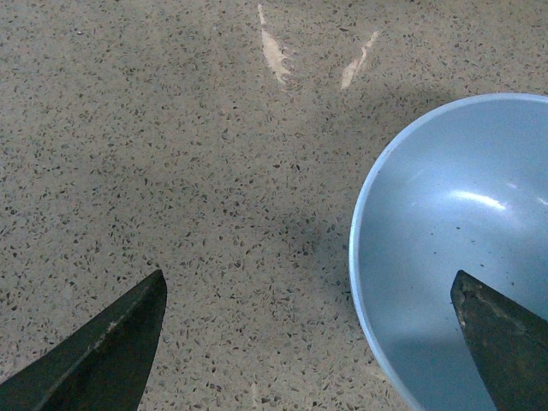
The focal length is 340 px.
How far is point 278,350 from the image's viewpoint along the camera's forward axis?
0.521ft

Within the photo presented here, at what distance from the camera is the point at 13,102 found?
193mm

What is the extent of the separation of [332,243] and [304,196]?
0.028 metres

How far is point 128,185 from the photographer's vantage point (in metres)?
0.180

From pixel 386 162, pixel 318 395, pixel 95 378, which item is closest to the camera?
pixel 95 378

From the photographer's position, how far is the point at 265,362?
0.157 metres

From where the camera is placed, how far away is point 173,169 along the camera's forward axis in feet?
0.599

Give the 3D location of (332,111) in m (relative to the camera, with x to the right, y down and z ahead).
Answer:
(0.033, -0.056, 0.194)

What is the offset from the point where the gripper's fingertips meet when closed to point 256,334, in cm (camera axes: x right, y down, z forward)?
(-1.7, 3.7, 5.9)

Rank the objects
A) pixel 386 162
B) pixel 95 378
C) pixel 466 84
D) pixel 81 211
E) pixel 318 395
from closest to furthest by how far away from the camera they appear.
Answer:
pixel 95 378, pixel 386 162, pixel 318 395, pixel 81 211, pixel 466 84

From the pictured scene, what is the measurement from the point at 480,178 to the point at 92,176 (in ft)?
0.663

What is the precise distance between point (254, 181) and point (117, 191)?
72 mm

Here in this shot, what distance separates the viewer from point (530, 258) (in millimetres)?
173

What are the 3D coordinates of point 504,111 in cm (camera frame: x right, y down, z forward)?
(9.2, -4.0, 13.5)

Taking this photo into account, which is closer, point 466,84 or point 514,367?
point 514,367

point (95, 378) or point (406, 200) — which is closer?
point (95, 378)

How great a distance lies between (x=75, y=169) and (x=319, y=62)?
15.1 centimetres

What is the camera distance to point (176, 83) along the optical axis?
0.197 m

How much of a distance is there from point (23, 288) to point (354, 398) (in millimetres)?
166

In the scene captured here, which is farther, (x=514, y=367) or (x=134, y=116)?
(x=134, y=116)

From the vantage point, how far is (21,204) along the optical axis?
17.6 cm

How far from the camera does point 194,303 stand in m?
0.164

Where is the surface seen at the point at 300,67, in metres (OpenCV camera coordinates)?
(0.016, -0.085, 0.201)

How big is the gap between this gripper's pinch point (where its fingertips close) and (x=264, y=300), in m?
0.068

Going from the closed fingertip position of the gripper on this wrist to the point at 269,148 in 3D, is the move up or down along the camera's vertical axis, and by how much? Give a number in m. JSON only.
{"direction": "up", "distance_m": 0.055}

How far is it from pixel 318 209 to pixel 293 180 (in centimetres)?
2.0

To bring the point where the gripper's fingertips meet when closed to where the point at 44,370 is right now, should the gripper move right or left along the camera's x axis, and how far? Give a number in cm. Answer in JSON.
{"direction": "left", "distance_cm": 5.1}
